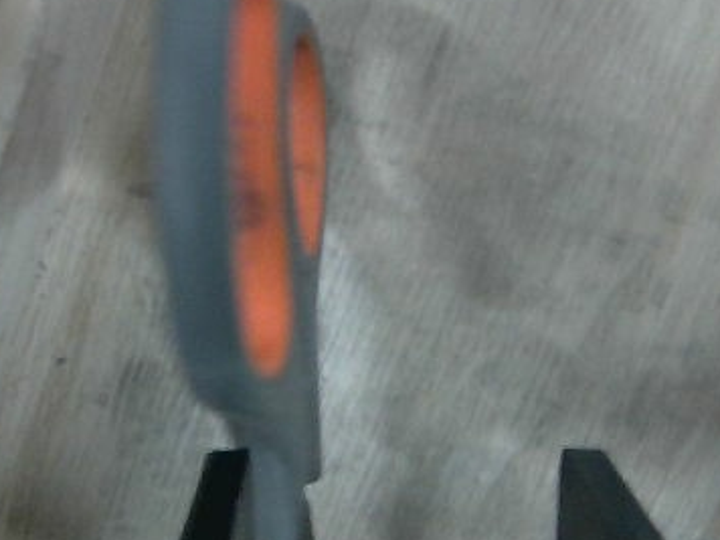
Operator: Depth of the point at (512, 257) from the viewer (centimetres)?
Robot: 20 centimetres.
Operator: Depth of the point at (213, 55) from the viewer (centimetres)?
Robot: 11 centimetres.
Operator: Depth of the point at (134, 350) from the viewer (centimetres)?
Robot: 20 centimetres.
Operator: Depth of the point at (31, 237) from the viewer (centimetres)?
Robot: 18 centimetres.
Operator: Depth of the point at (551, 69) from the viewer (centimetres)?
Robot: 20 centimetres.
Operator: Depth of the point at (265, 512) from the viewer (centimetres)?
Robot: 16 centimetres.
